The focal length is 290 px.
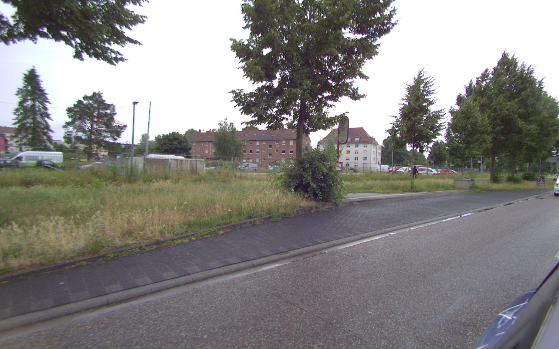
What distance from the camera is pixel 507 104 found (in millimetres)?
27132

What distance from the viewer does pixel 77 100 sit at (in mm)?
66070

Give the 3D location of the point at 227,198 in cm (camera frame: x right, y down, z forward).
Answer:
(-147, 80, 880)

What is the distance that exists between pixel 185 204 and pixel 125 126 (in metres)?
72.3

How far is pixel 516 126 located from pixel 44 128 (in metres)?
76.7

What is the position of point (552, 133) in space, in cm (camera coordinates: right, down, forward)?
(3351, -434, 3502)

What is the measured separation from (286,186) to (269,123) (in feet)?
8.02

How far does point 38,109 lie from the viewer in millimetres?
57516

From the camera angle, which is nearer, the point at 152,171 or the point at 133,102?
the point at 133,102

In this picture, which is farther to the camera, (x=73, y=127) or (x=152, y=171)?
(x=73, y=127)

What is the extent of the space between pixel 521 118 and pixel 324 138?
1818 centimetres

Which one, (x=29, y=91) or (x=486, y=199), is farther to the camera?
(x=29, y=91)

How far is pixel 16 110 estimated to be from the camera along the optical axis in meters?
58.0

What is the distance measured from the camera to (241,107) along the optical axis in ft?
33.0

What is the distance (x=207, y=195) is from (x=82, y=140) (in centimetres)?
6704

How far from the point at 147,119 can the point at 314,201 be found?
33.8 m

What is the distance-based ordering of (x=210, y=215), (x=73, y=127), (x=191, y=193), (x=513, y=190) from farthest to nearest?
1. (x=73, y=127)
2. (x=513, y=190)
3. (x=191, y=193)
4. (x=210, y=215)

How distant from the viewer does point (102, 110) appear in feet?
219

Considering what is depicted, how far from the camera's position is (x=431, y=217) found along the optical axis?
896 centimetres

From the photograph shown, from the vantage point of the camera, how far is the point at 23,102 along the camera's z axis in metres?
57.2

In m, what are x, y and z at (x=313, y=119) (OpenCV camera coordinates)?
(1.54, -2.01, 11.78)

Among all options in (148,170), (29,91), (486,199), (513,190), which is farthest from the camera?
(29,91)

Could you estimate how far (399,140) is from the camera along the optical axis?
18979mm
